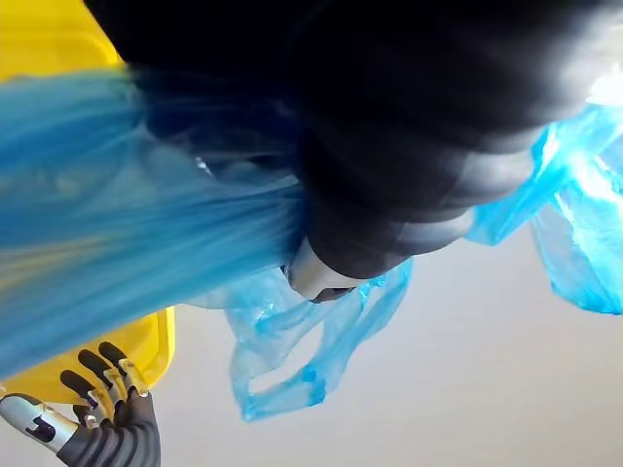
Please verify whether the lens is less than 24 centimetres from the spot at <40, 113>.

yes

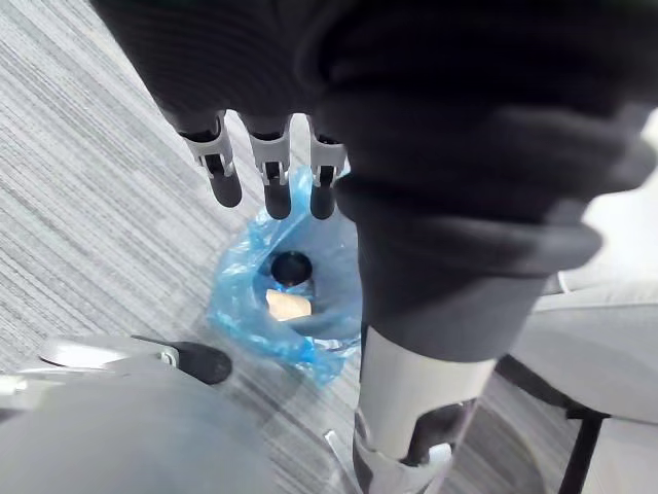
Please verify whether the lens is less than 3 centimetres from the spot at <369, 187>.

no

